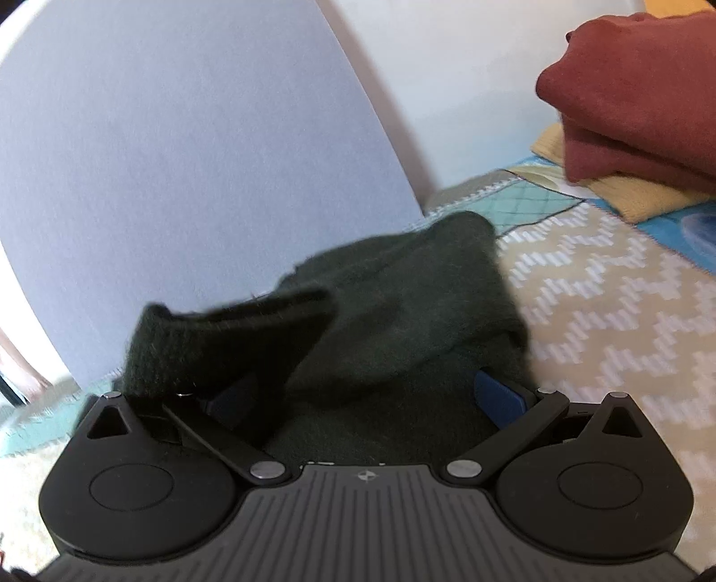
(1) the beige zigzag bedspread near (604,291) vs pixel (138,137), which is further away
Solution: pixel (138,137)
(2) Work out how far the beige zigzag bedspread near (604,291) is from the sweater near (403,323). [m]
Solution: about 0.127 m
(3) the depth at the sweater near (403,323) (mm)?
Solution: about 177 mm
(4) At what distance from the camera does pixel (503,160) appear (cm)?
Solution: about 40.3 cm
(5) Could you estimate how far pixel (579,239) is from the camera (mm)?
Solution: about 207 mm
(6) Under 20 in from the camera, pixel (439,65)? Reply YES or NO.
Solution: YES
